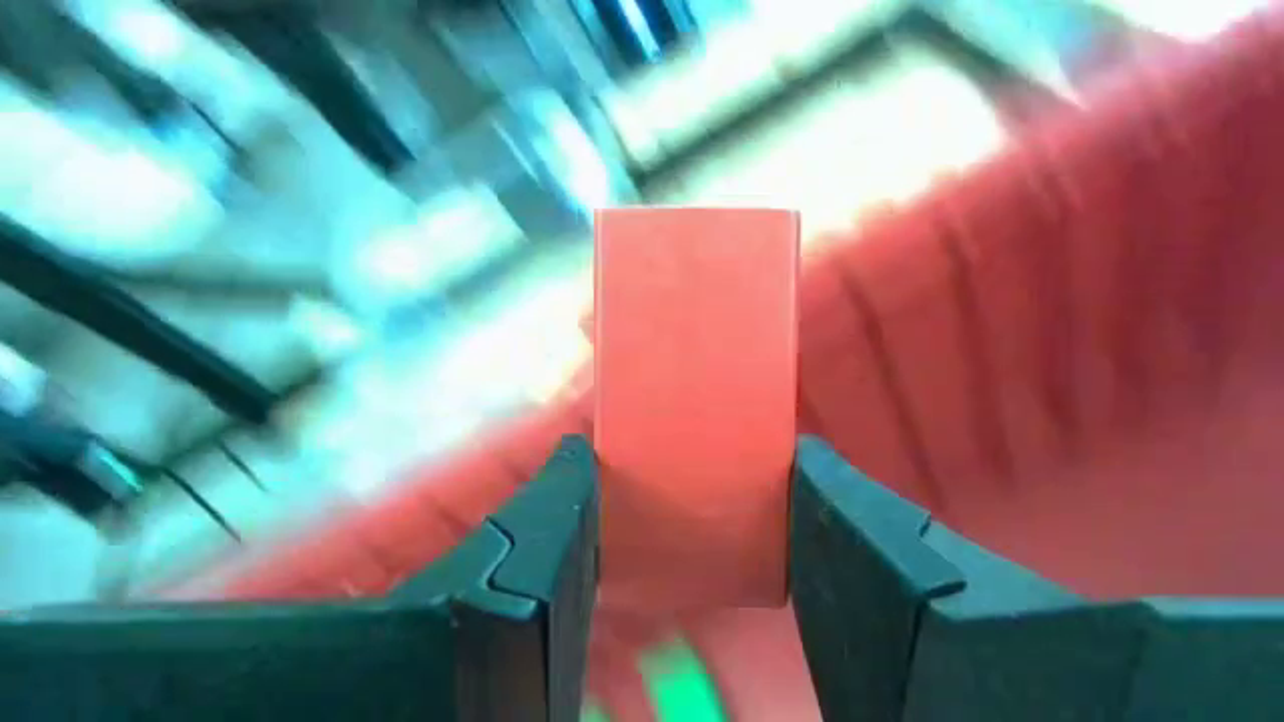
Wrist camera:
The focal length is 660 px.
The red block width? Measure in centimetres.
2.9 cm
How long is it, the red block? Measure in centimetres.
6.0 cm
